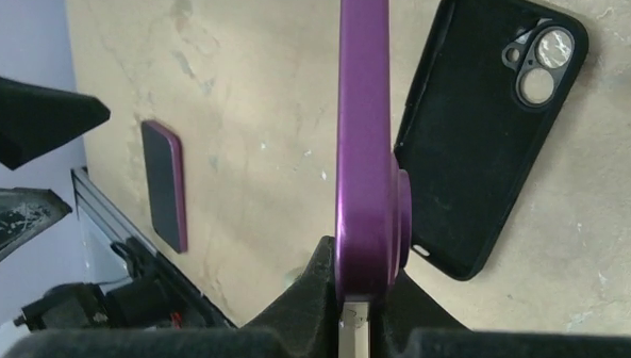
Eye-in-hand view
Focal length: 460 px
Say which is more distant from the camera: pixel 491,184 or pixel 178,46.
pixel 178,46

Say which is more distant from the camera: pixel 301,189 or pixel 31,22.
pixel 31,22

Say which is more distant from the camera: pixel 594,127 or pixel 374,127.
pixel 594,127

Distance of pixel 25,79 from the lens? Answer in mm. A rough figure will do.
654

